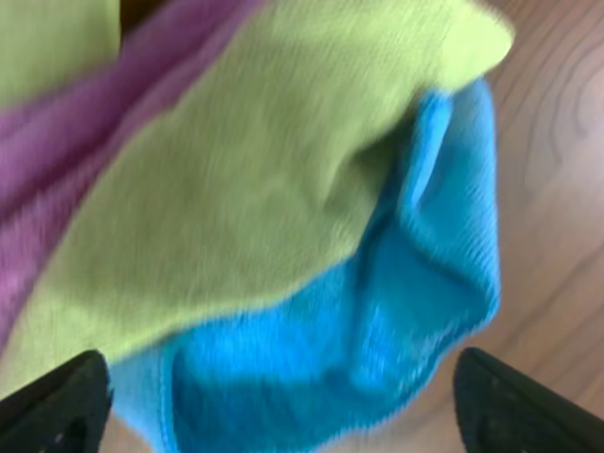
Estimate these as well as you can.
### Compute the distance along the gripper's forward axis from the finger tips to the blue cloth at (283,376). In meters, please. Round it. Leave out the unit.
0.05

### Does the direction the gripper faces take it within 0.021 m of the blue cloth?
no

